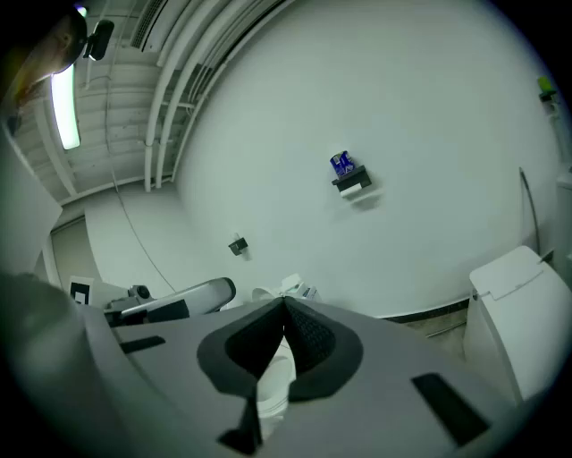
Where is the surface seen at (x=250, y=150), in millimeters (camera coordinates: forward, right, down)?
(916, -261, -594)

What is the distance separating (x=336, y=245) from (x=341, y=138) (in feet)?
2.001

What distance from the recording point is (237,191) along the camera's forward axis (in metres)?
1.132

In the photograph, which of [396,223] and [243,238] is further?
[243,238]

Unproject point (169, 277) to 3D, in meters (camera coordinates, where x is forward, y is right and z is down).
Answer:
(1.513, -1.649, 0.683)

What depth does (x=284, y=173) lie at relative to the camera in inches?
32.94

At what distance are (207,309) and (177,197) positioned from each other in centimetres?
263.4

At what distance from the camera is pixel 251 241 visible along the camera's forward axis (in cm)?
124.4

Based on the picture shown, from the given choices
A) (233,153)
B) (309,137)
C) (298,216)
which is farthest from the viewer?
(233,153)

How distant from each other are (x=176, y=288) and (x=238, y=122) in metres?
2.169

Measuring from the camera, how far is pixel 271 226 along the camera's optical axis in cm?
104.6

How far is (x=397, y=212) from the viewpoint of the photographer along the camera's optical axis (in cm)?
56.3

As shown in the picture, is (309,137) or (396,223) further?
(309,137)

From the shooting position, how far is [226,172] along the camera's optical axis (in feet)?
3.704

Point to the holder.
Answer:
(350, 183)

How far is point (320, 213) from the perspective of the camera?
79.7cm

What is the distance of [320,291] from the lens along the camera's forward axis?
997mm

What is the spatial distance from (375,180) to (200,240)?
231.6 cm
